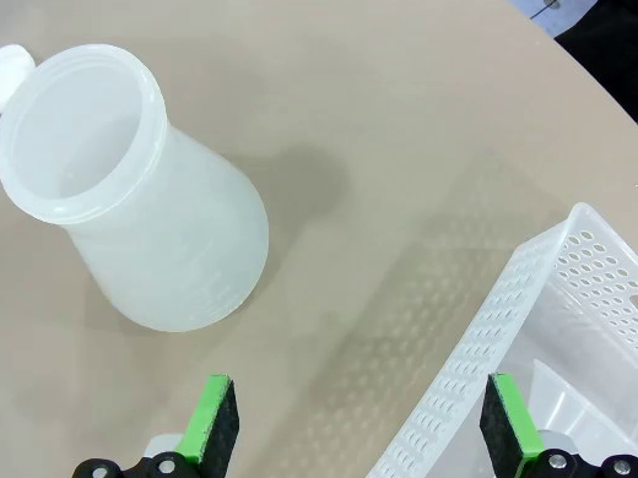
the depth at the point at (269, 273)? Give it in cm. 26.3 cm
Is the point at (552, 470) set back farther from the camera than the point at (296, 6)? no
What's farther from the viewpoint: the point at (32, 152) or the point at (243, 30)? the point at (243, 30)
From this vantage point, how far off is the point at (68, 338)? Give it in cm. 24.2 cm
